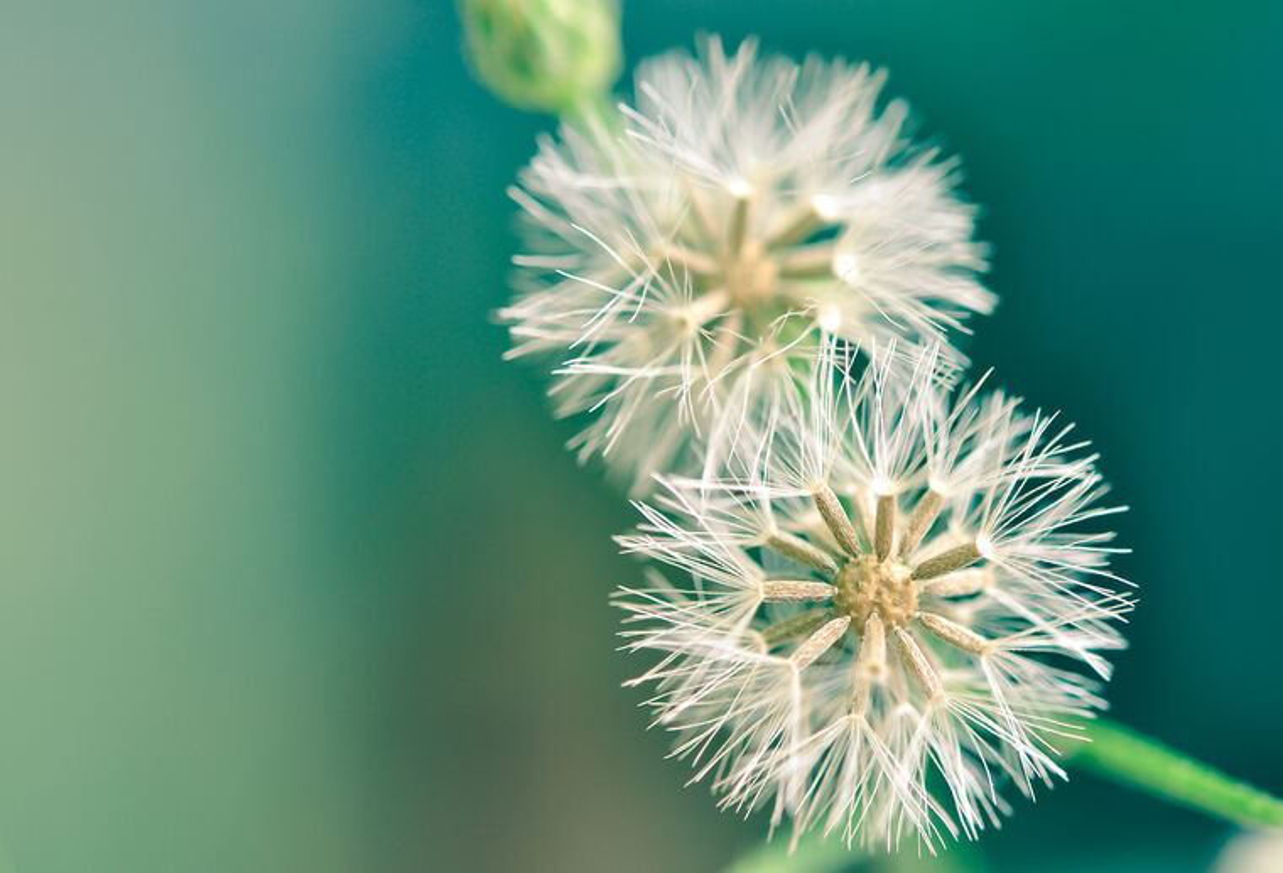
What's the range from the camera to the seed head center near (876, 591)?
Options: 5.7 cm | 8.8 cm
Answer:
5.7 cm
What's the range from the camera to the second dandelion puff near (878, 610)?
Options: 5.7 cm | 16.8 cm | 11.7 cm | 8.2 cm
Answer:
5.7 cm
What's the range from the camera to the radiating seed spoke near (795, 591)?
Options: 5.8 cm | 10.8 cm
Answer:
5.8 cm
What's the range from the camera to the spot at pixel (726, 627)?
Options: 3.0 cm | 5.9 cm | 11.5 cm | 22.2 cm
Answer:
5.9 cm
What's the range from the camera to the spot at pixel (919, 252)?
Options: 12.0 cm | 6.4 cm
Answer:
6.4 cm
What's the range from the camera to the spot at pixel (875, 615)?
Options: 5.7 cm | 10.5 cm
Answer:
5.7 cm
